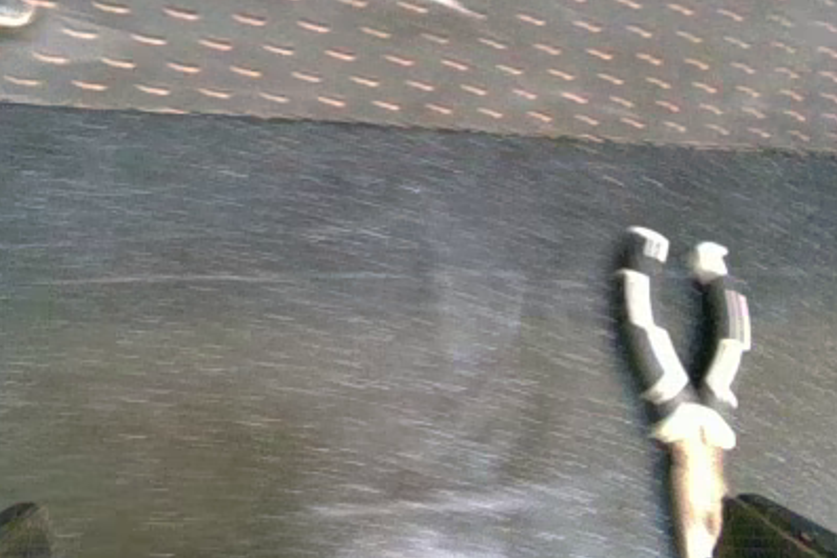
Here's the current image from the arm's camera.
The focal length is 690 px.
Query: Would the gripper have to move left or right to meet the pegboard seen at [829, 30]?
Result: right
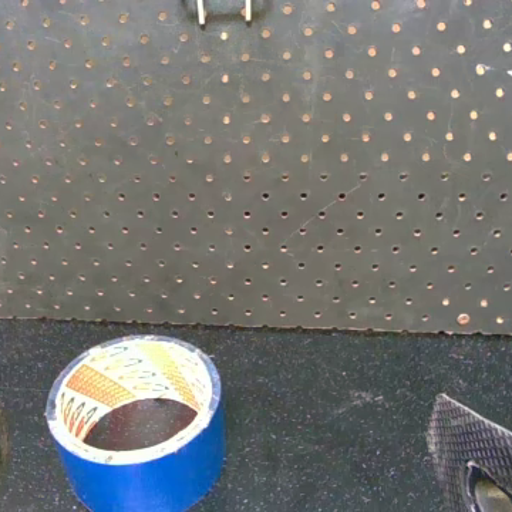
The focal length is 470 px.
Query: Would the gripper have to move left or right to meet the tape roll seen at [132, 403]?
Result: left
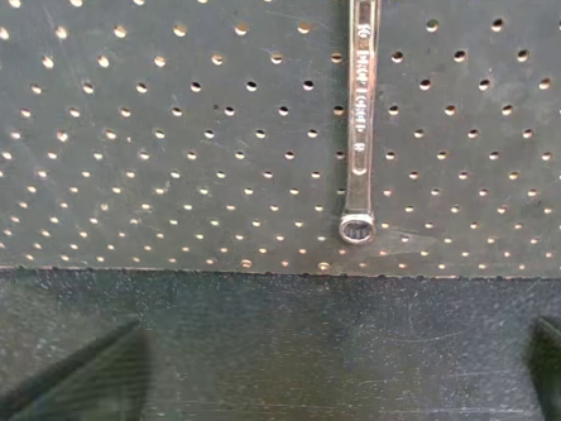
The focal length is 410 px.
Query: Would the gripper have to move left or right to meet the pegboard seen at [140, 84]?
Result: left
